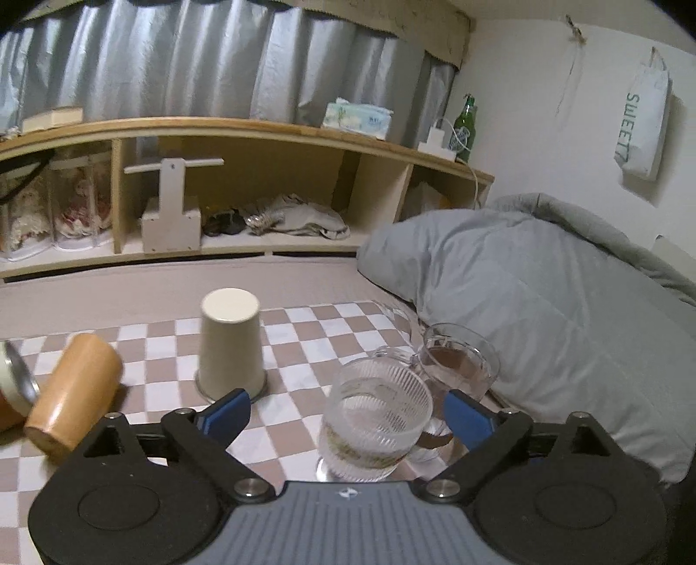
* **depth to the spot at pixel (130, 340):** 0.337 meters
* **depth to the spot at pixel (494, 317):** 0.510 meters
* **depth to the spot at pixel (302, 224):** 0.789 meters
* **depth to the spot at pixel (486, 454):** 0.071 meters
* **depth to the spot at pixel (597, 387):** 0.372 meters
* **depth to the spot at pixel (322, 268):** 0.745 meters
